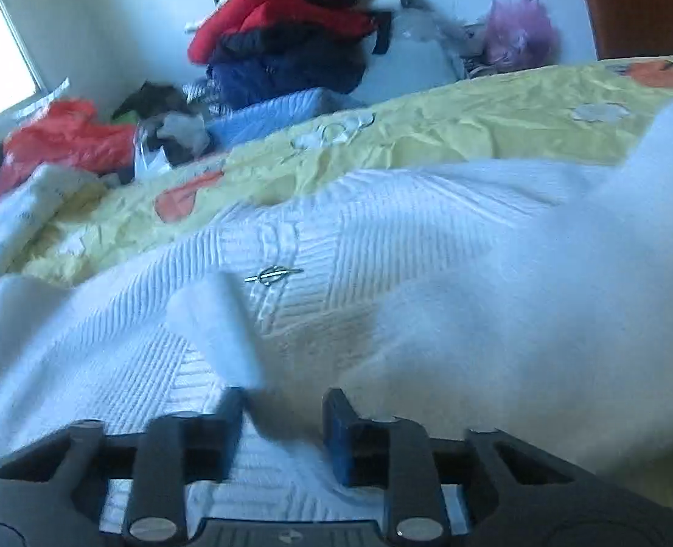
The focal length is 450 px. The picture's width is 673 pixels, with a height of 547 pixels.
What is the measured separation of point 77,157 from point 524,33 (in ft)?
5.309

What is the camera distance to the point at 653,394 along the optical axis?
0.121 m

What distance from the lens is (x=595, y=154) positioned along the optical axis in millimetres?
286

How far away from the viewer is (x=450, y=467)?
0.084m

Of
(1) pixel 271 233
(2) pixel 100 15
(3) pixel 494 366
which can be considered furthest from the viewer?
(2) pixel 100 15

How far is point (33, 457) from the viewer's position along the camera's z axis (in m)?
0.067

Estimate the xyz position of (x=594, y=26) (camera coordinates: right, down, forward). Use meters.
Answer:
(1.194, -1.114, 1.599)

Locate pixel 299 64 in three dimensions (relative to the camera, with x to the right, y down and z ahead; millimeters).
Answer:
(-108, -690, 1396)

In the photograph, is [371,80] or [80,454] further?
[371,80]

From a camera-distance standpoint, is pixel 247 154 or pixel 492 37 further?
pixel 492 37

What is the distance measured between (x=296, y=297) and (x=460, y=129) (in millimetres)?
227

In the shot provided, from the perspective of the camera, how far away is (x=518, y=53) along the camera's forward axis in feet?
5.065

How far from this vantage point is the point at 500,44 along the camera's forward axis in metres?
1.581

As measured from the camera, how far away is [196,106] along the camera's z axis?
61.24 inches

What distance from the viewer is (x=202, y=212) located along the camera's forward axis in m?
0.441

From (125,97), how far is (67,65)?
17.62 inches

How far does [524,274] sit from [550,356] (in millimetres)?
46

